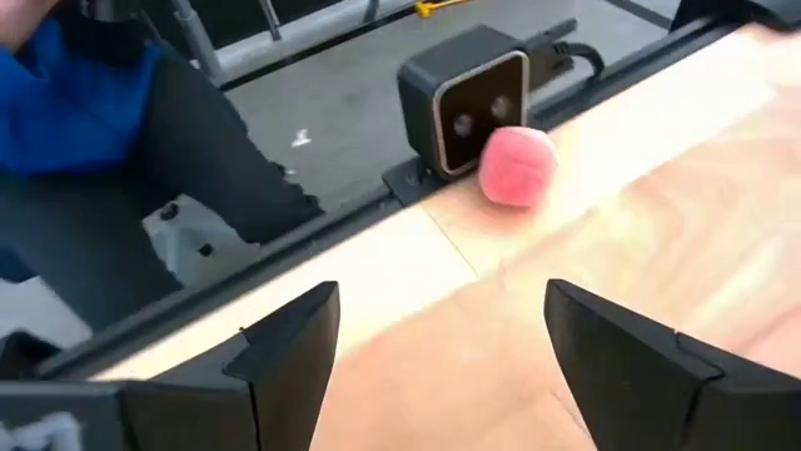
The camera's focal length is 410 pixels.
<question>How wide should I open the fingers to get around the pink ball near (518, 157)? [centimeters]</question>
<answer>2.8 cm</answer>
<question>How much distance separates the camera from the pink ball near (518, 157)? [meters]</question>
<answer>0.154 m</answer>
